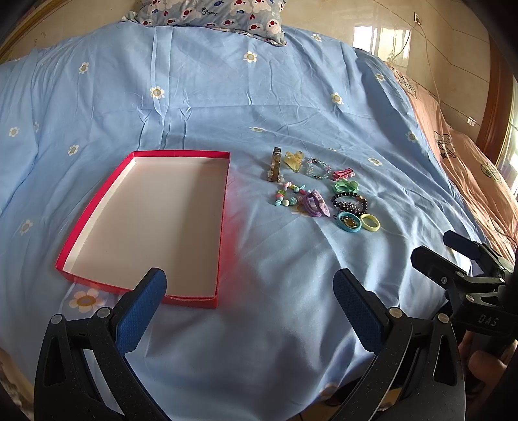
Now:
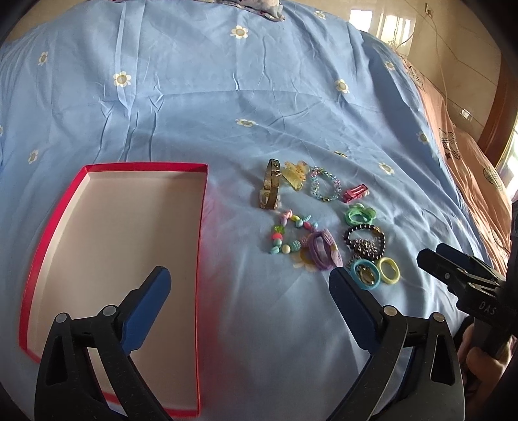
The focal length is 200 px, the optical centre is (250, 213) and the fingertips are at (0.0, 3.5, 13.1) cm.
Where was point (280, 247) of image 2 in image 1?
[281, 201]
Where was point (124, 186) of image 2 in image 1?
[165, 167]
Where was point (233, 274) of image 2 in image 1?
[248, 215]
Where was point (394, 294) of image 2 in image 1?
[375, 237]
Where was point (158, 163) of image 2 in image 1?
[193, 151]
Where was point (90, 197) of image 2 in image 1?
[136, 175]
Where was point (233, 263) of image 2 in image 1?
[248, 209]
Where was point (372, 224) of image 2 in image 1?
[355, 192]
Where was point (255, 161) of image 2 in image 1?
[264, 153]
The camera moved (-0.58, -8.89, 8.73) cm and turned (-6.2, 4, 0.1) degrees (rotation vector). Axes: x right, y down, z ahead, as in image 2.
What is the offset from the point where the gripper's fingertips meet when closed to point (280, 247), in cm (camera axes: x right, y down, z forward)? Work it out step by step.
Match in image 1: (281, 201)
Lens distortion: small
Without the rotation = (281, 201) rotated by (6.2, -4, -0.1) degrees = (267, 179)
Shift in y = 179 - 247 = -68 px
Pixels from centre = 179 - 213 = -34 px
Depth = (focal length * move down - pixels from centre * move ahead) / shift = (200 * (-8.89) - (-34) * 8.73) / (-68) = (-1778 - (-296.82)) / (-68) = -1481.18 / (-68) = 21.8 cm
Right of the camera ≈ 3.4 cm
Down from the camera ≈ 3.8 cm
Offset = (right, down, depth) - fingertips = (3.4, 3.8, 21.8) - (0.0, 3.5, 13.1) = (3.4, 0.3, 8.7) cm
Would the fingertips close on that exact spot? no
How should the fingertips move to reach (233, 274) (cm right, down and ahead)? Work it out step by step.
Match in image 1: (248, 215)
Lens distortion: small
Without the rotation = (248, 215) rotated by (6.2, -4, -0.1) degrees = (234, 193)
Shift in y = 193 - 274 = -81 px
Pixels from centre = 193 - 213 = -20 px
Depth = (focal length * move down - pixels from centre * move ahead) / shift = (200 * (-8.89) - (-20) * 8.73) / (-81) = (-1778 - (-174.6)) / (-81) = -1603.4 / (-81) = 19.8 cm
Right of the camera ≈ -1.7 cm
Down from the camera ≈ 6.2 cm
Offset = (right, down, depth) - fingertips = (-1.7, 6.2, 19.8) - (0.0, 3.5, 13.1) = (-1.7, 2.7, 6.7) cm
Would the fingertips close on that exact spot? no
